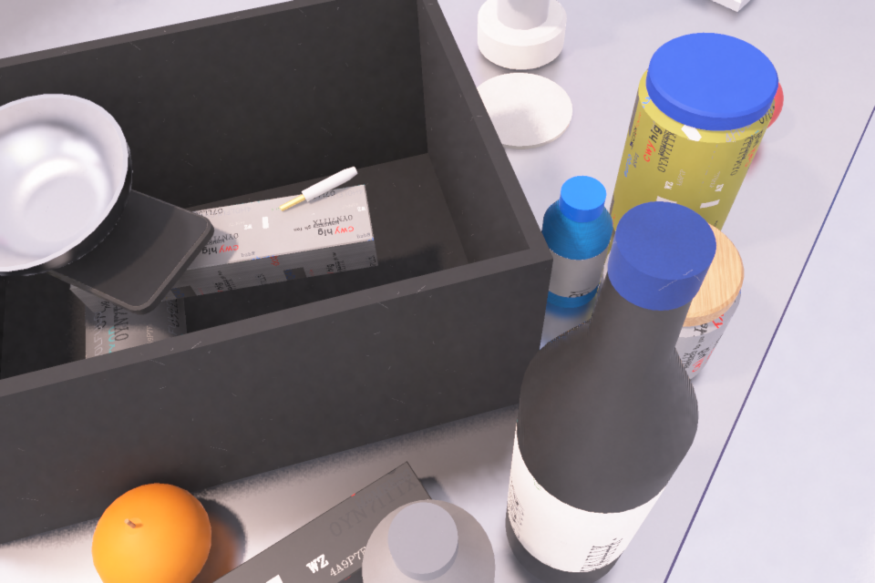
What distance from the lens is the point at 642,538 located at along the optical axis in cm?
47.0

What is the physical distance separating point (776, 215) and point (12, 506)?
589mm

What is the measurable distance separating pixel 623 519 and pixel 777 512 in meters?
1.014

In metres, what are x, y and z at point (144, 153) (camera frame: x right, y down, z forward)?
(-0.227, -0.107, 0.575)

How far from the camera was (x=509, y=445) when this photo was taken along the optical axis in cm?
50.8

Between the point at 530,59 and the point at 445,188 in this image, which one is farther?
the point at 530,59

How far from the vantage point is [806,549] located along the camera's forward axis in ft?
3.850

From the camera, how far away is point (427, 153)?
65.8 cm

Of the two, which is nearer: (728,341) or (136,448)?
(136,448)

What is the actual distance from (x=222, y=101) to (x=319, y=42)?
0.283 feet

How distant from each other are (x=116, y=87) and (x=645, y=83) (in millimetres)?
367

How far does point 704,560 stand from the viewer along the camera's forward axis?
3.841 feet

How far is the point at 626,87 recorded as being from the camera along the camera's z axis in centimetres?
69.8

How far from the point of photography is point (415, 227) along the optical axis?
612 mm

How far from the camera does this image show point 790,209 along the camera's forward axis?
61.0 cm

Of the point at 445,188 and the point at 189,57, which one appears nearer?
the point at 189,57

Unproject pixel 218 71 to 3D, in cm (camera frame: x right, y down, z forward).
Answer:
(-15.7, -15.8, 53.3)
